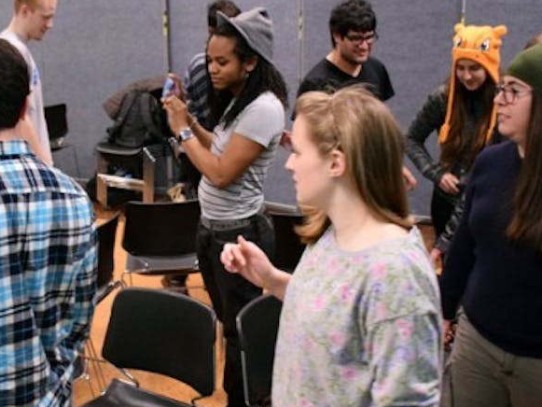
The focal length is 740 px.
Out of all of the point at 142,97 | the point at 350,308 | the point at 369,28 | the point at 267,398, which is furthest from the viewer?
the point at 142,97

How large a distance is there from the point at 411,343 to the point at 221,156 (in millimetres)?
1386

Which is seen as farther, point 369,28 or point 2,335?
point 369,28

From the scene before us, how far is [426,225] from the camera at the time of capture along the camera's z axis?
5.38m

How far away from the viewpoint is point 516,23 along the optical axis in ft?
15.8

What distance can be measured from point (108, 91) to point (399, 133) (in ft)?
17.3

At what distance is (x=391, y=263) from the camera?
4.16 feet

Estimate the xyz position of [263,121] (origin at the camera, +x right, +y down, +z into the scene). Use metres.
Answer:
(-0.03, -0.27, 2.44)

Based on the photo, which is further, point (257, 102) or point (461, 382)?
point (257, 102)

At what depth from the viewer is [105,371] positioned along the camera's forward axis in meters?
3.52

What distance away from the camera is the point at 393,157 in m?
1.36

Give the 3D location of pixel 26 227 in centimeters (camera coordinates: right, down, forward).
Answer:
(-49, 5, 146)

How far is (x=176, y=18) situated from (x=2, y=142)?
472cm

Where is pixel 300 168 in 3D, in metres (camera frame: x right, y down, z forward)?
(0.06, -0.07, 1.40)

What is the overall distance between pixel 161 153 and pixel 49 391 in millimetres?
3953

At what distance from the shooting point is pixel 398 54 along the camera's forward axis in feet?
17.2

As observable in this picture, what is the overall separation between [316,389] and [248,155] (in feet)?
4.02

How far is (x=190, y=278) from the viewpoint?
4631mm

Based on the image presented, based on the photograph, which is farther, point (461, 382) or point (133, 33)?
point (133, 33)

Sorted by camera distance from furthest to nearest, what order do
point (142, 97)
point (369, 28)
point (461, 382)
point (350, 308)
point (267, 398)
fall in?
1. point (142, 97)
2. point (369, 28)
3. point (267, 398)
4. point (461, 382)
5. point (350, 308)

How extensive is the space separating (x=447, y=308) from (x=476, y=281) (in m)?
0.21

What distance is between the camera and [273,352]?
7.87 feet

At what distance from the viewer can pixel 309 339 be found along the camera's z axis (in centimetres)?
134
